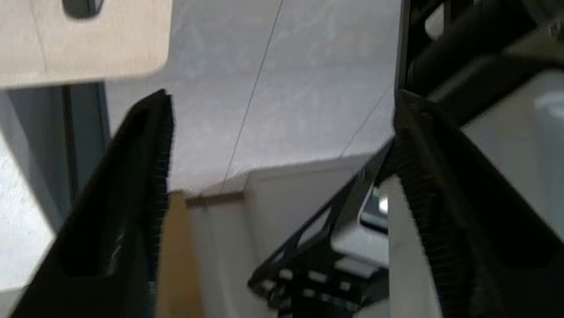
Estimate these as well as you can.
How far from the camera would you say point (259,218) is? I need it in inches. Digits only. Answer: 100.0
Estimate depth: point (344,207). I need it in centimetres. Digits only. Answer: 55.1
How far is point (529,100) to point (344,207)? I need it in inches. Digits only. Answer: 9.1
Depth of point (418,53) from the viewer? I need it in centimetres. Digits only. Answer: 54.8
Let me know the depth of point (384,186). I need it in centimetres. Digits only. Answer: 48.8
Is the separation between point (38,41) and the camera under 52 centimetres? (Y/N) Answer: Y
